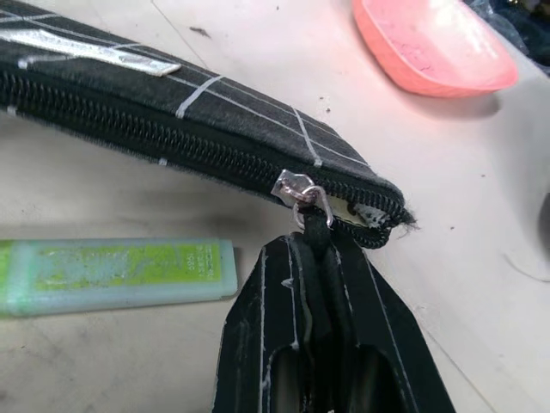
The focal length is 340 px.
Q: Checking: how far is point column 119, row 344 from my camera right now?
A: 12 centimeters
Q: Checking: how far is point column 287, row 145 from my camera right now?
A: 9 centimeters
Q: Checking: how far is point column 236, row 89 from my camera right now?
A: 11 centimeters
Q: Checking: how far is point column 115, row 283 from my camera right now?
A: 13 centimeters
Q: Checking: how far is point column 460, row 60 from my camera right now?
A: 31 centimeters
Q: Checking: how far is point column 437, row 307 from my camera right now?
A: 19 centimeters
